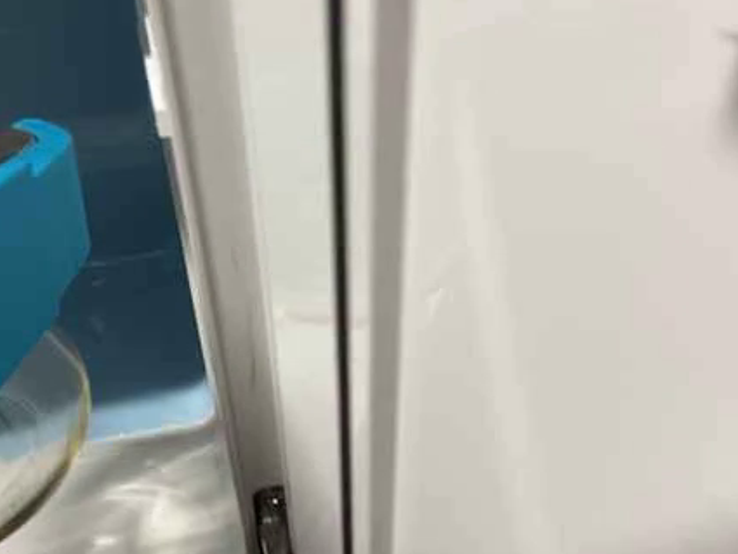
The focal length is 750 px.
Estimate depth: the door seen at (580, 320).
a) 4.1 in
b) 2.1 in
a)
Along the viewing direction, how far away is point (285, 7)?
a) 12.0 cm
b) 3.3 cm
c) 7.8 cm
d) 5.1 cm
a)
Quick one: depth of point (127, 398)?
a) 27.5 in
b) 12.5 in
b)
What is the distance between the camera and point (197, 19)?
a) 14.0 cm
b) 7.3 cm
a)
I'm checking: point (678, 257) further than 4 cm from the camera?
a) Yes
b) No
a)
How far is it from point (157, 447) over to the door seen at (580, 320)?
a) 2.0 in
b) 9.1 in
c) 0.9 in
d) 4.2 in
b)
